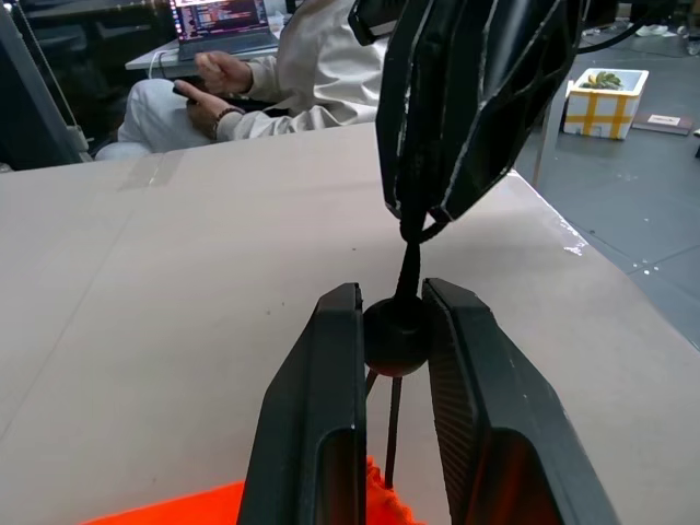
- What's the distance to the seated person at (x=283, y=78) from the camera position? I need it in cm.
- About 84.1 centimetres.
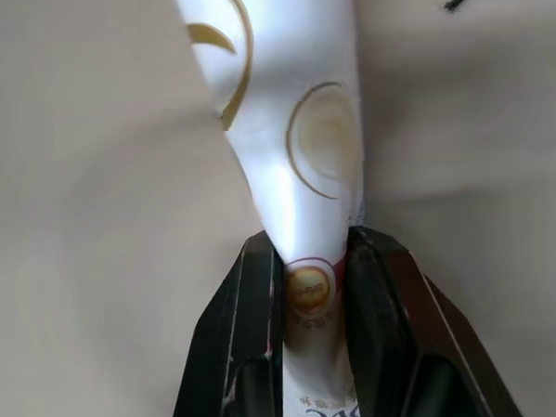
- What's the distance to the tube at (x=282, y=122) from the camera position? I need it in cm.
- About 6.3 centimetres.
